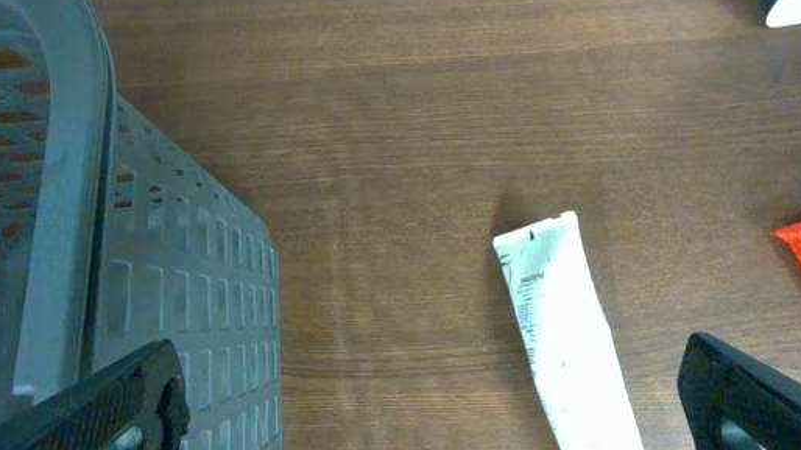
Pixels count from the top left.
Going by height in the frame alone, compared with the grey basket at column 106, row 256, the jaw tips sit lower.
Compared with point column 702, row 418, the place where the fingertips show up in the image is higher.
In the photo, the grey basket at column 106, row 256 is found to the left of the gripper.
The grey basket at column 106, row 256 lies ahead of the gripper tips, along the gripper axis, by 5.4 centimeters.
